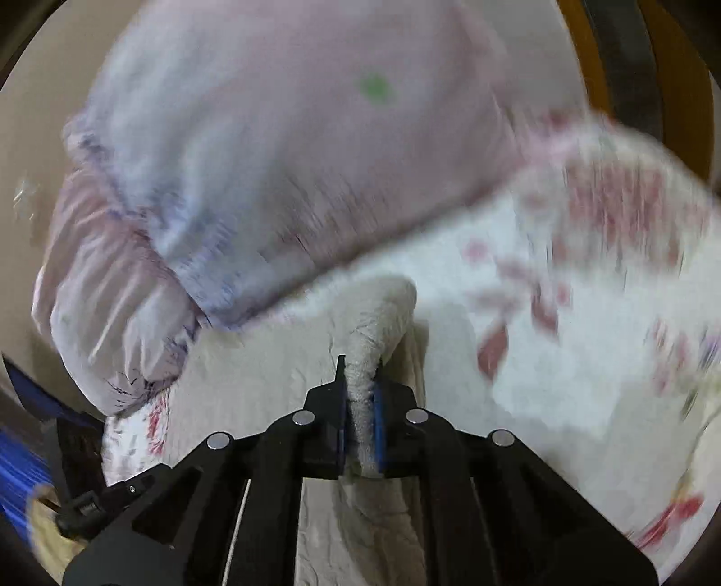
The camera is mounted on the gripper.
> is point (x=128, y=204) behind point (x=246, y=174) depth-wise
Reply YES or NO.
YES
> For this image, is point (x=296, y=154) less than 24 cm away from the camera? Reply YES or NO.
YES
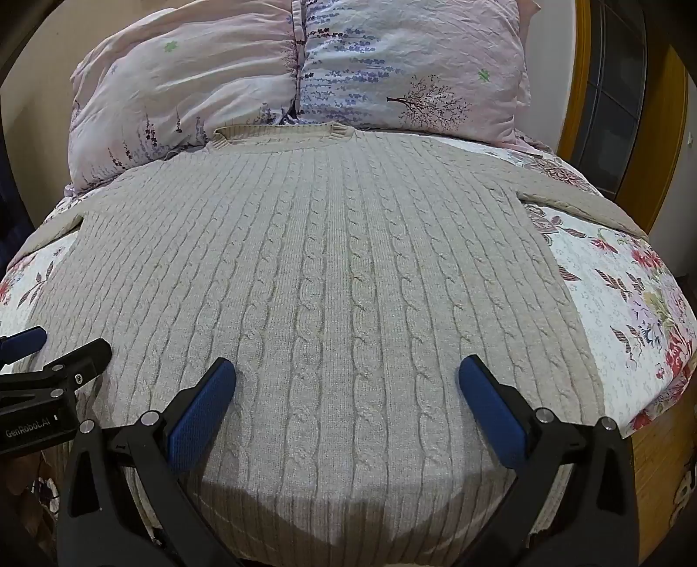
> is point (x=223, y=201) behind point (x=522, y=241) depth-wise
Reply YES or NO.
YES
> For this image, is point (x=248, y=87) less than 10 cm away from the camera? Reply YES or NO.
NO
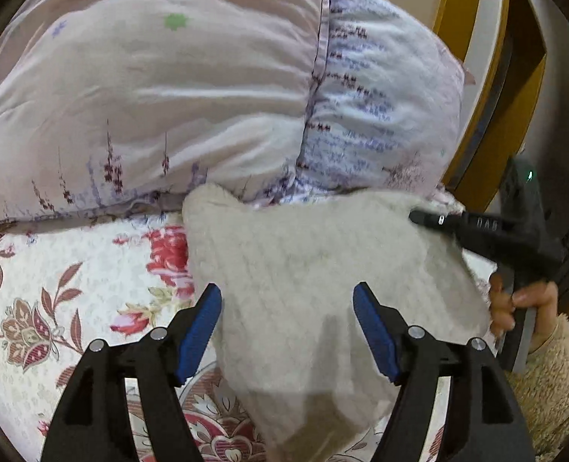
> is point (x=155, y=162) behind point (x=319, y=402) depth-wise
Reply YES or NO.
YES
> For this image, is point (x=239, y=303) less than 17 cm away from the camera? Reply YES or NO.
YES
